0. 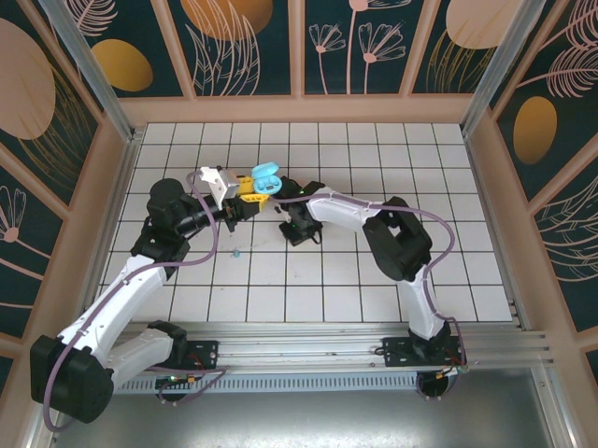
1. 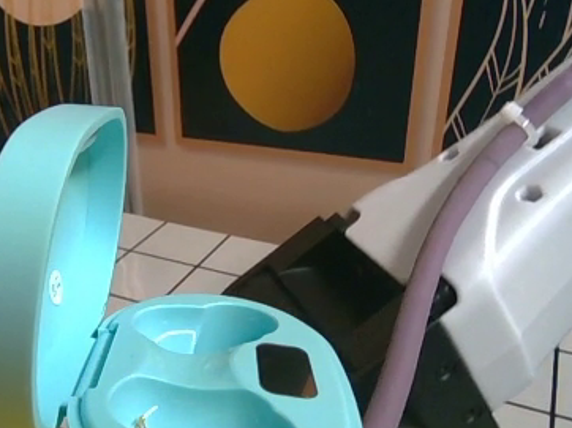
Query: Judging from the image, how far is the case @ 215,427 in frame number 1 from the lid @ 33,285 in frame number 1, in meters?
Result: ~0.038 m
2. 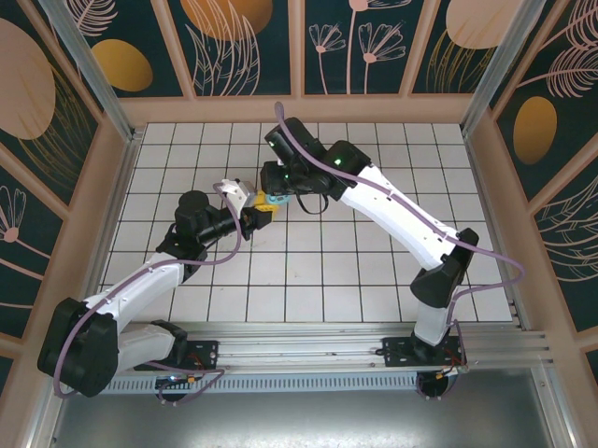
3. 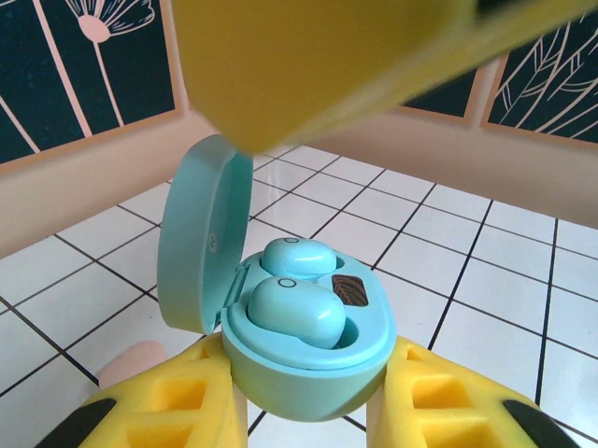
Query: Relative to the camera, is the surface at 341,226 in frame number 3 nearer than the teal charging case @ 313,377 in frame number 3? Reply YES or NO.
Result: NO
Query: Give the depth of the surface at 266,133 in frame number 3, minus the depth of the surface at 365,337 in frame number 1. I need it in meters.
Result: -0.121 m
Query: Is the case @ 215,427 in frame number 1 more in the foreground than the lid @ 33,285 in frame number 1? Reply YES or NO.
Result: NO
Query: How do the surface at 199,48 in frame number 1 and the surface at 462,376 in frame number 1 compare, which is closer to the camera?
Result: the surface at 462,376 in frame number 1
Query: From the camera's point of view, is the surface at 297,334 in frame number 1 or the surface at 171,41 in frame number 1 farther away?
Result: the surface at 171,41 in frame number 1
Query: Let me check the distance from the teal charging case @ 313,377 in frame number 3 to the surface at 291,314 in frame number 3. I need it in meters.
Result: ~0.013 m
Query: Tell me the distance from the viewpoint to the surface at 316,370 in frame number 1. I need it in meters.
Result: ~0.096 m
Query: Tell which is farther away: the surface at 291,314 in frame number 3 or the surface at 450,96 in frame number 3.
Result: the surface at 450,96 in frame number 3
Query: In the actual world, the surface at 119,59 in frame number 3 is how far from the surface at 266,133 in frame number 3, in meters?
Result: ~0.592 m
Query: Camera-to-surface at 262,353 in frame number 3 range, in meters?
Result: ~0.070 m
